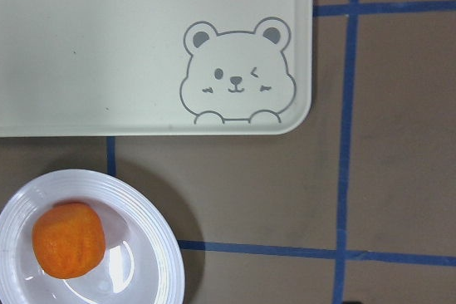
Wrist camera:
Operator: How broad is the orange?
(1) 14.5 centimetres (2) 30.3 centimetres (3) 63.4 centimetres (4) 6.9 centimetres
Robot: (4)
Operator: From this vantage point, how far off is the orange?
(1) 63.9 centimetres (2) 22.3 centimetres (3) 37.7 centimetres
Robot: (3)
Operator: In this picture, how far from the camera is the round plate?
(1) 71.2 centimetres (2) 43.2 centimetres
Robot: (2)
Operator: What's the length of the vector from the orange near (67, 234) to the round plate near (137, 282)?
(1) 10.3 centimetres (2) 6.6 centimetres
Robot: (1)
